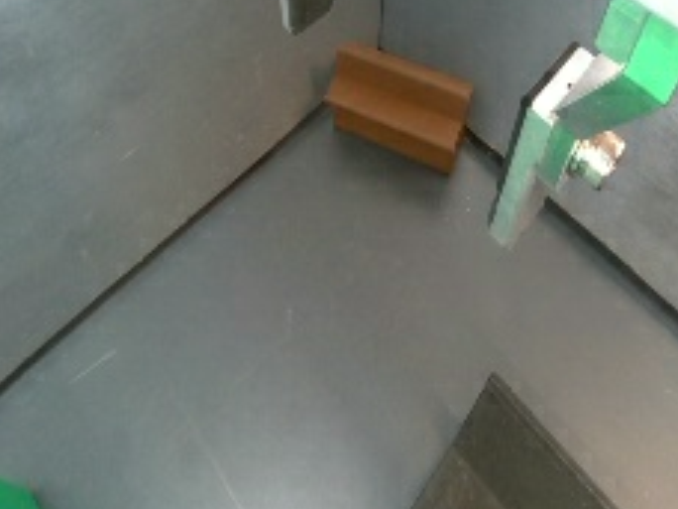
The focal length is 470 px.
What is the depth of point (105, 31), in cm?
29.7
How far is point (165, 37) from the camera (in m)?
0.32
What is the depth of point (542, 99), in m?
0.11
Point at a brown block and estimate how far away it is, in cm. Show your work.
Location: (414, 108)
Edge pixels: (333, 82), (462, 129)
Apparent span = sqrt((462 - 333)**2 + (129 - 82)**2) = 137 px
True span ~ 9.9 cm
Distance = focal length * true span / apparent span = 470 * 9.9 / 137 = 34.0 cm
